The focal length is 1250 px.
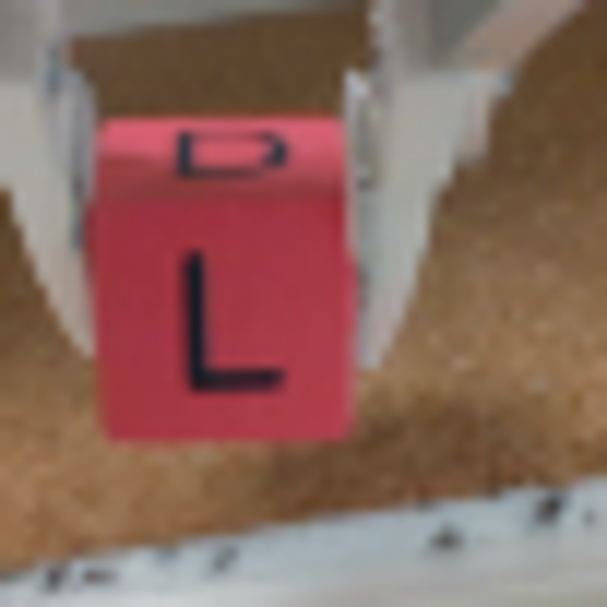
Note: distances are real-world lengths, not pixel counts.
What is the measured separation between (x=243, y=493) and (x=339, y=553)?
19 millimetres

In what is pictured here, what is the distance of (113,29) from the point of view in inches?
18.24

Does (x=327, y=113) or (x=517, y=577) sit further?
(x=327, y=113)

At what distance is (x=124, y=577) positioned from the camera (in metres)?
0.209

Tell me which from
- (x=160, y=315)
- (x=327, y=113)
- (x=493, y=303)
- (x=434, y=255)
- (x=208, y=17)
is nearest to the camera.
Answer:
(x=160, y=315)

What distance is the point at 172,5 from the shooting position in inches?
18.48

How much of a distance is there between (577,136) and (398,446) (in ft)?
0.470

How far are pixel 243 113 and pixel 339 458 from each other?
0.178 m

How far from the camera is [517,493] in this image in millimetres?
211

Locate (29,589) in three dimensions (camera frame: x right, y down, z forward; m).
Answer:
(-0.045, 0.048, 0.208)

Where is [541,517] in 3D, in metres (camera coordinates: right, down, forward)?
(0.040, 0.036, 0.214)

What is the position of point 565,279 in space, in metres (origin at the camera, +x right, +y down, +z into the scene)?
(0.055, -0.005, 0.266)

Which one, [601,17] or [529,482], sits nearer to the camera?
[529,482]

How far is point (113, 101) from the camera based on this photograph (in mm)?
393

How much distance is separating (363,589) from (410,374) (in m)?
0.046

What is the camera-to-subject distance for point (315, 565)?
213mm

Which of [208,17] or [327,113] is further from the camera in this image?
[208,17]

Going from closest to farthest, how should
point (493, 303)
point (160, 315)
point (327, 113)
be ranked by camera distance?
1. point (160, 315)
2. point (493, 303)
3. point (327, 113)

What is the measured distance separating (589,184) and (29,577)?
169mm

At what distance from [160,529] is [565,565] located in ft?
0.219

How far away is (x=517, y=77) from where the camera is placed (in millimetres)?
377

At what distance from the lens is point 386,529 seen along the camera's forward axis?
211mm

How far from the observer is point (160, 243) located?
0.177 metres
